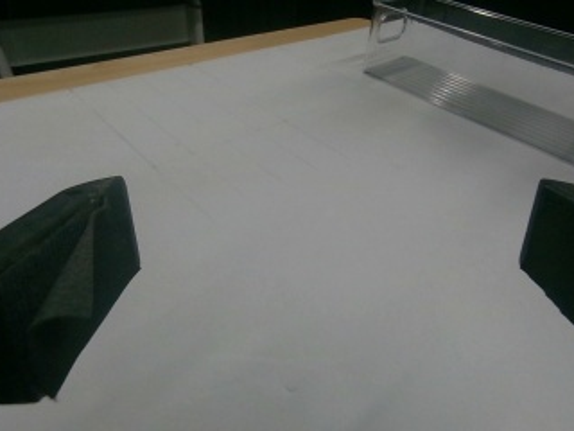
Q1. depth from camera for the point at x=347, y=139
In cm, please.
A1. The depth is 33 cm.

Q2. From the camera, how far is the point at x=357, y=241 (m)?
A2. It's about 0.23 m away.

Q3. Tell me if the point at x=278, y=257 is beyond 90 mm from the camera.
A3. yes

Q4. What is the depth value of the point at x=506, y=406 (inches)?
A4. Its depth is about 6 in.

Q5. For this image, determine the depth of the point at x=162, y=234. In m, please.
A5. Roughly 0.23 m.

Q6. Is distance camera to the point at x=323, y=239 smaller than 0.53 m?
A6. yes

